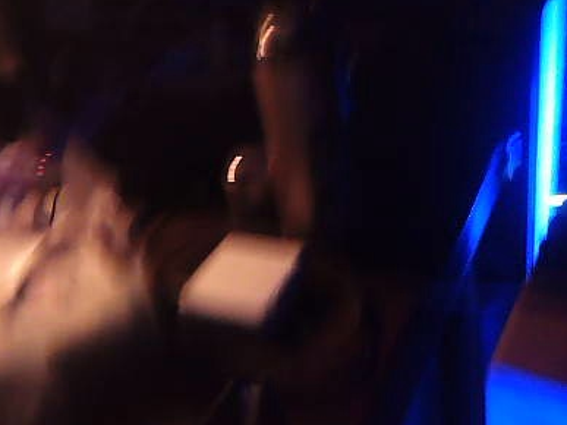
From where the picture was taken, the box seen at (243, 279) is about 53.1 centimeters away.
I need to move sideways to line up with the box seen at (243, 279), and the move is 5.2 centimeters to the left.
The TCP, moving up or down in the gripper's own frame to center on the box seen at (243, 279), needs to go 29.5 centimeters down.
